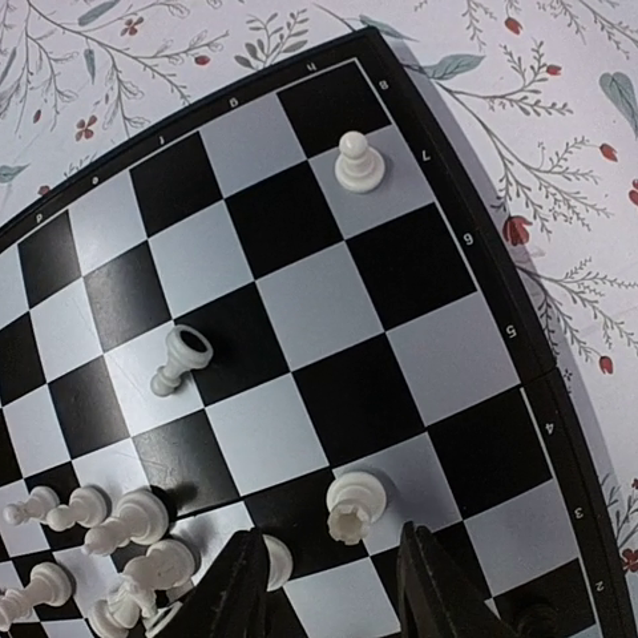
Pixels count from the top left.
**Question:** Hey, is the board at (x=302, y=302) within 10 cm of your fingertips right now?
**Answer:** Yes.

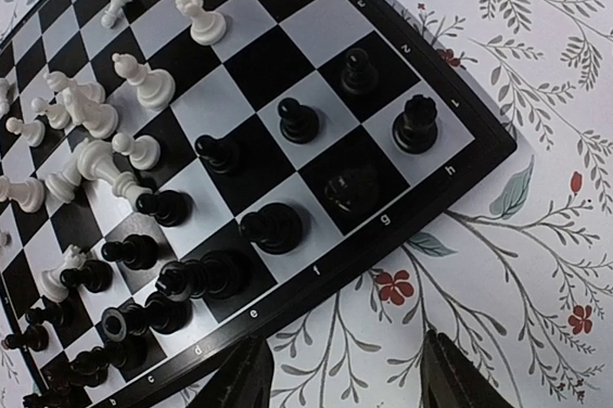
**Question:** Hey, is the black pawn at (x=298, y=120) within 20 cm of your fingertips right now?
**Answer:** Yes.

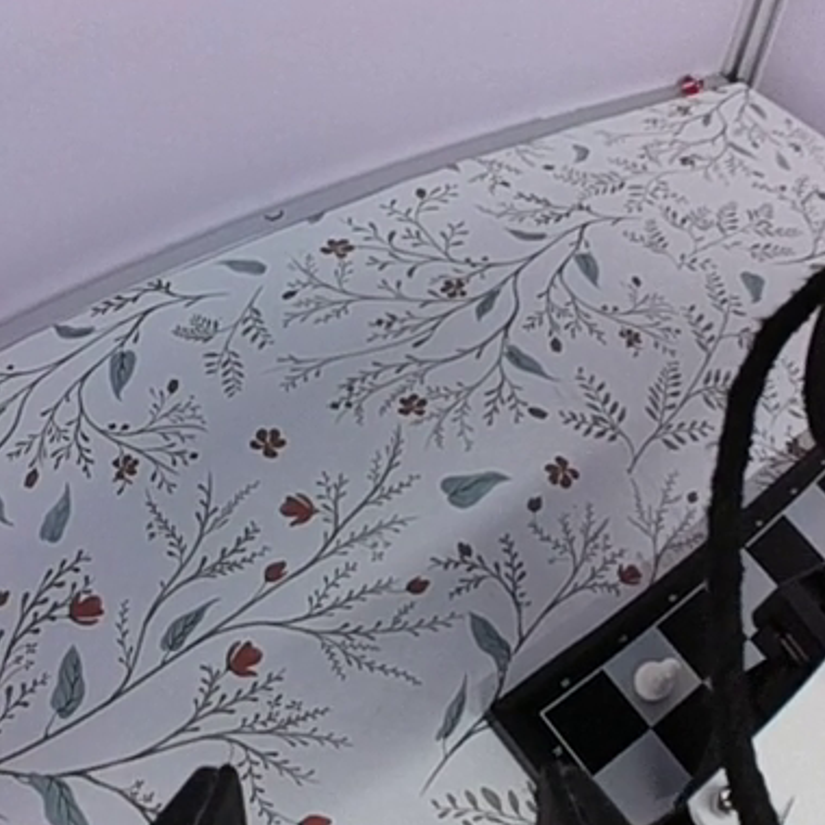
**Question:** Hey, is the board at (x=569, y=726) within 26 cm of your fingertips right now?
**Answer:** Yes.

